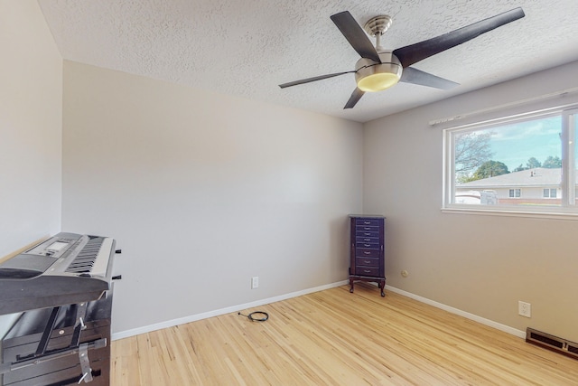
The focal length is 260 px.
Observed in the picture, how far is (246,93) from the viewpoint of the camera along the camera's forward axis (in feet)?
9.16

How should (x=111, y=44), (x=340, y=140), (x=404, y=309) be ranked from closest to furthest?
(x=111, y=44), (x=404, y=309), (x=340, y=140)

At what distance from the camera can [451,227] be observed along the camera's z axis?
2.92 meters

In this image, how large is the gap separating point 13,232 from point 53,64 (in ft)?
4.38

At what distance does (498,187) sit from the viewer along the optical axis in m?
2.66

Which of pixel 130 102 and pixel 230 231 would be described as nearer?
pixel 130 102

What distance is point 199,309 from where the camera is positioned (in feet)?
8.71

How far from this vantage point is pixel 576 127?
2.18 meters

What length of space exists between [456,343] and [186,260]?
2.60m

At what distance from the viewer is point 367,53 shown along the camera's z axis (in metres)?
1.54

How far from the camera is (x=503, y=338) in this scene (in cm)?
236

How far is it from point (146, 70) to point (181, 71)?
290 millimetres

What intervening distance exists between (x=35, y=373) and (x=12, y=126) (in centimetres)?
102

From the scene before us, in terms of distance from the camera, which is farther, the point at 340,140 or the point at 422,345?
the point at 340,140

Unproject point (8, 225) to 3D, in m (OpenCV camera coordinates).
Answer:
(-1.20, 0.14, 1.10)

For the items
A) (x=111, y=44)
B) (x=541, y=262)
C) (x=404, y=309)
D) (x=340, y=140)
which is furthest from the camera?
(x=340, y=140)

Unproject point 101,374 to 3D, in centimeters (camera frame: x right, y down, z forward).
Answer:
(-85, 82, 117)

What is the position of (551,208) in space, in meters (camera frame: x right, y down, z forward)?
(2.33, 0.14, 2.29)

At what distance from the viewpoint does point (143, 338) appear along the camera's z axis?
2.30m

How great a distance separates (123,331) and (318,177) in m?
2.68

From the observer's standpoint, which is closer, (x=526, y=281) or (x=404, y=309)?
(x=526, y=281)

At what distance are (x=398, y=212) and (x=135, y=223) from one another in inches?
122

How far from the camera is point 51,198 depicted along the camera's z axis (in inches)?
71.1
